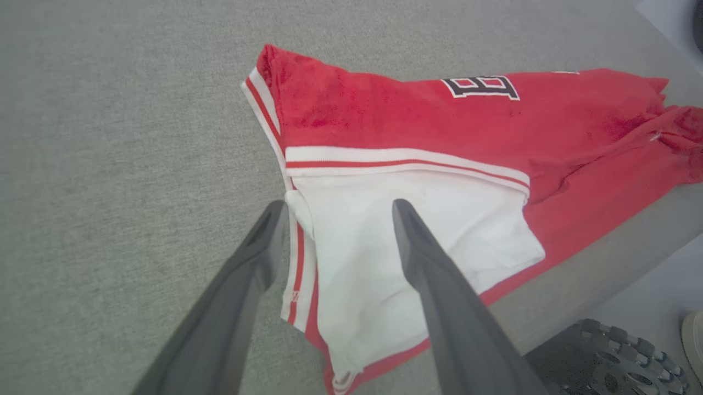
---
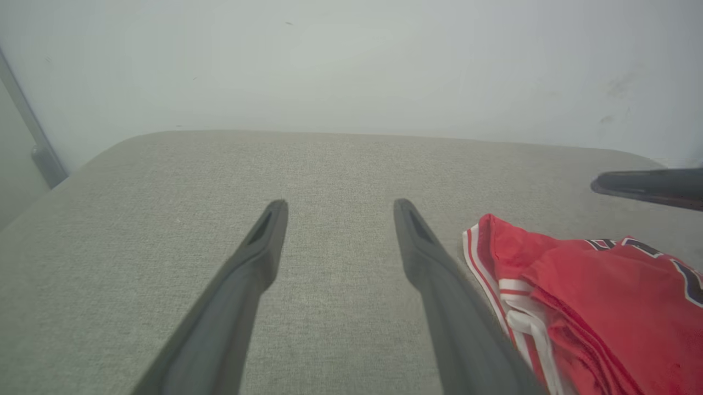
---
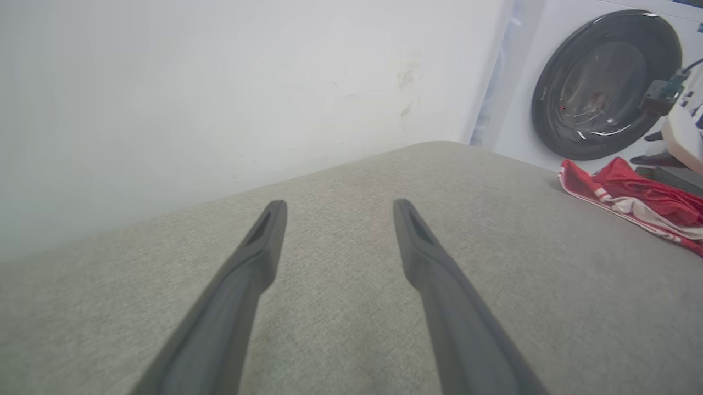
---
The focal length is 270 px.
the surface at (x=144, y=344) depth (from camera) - 0.143 m
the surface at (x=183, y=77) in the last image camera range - 0.361 m
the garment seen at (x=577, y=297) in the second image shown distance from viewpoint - 0.186 m
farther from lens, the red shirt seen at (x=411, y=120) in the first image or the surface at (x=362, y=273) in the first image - the red shirt seen at (x=411, y=120) in the first image
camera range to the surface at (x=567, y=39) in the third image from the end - 0.299 m
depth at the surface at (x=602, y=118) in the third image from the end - 0.241 m
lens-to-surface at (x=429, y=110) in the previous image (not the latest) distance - 0.663 m
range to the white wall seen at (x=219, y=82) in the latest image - 0.394 m
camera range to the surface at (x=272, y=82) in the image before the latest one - 0.599 m
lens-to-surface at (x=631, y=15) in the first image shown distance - 0.391 m
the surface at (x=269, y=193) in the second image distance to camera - 0.317 m
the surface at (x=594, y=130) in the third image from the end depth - 0.237 m
